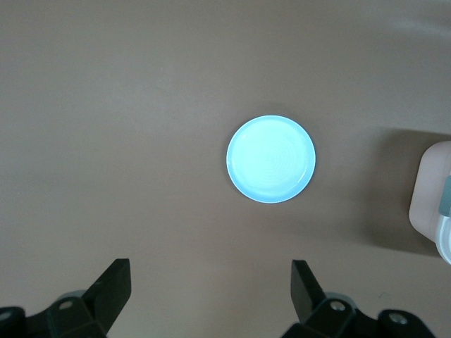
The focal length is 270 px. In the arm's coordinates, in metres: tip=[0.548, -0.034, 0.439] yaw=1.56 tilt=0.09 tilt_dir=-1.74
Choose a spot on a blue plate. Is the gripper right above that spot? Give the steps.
Blue plate: at (271, 158)
Where the gripper would land: (240, 185)
Offset right in the picture: about 0.068 m
Offset up in the picture: about 0.058 m
Picture right, in the arm's axes = (cos(yaw), sin(yaw)) = (cos(1.56), sin(1.56)) = (0.011, 1.000)
Picture up, in the arm's axes = (-sin(yaw), cos(yaw)) = (-1.000, 0.011)
Move = offset right * picture right + offset up * picture up = 0.068 * (0.011, 1.000) + 0.058 * (-1.000, 0.011) = (-0.057, 0.069) m
Goal = tip + move = (0.548, -0.034) + (-0.057, 0.069) = (0.491, 0.035) m
Distance to move = sqrt((-0.057)^2 + 0.069^2) = 0.089 m
Lined up (within 0.02 m)? 0.089 >= 0.02, so no
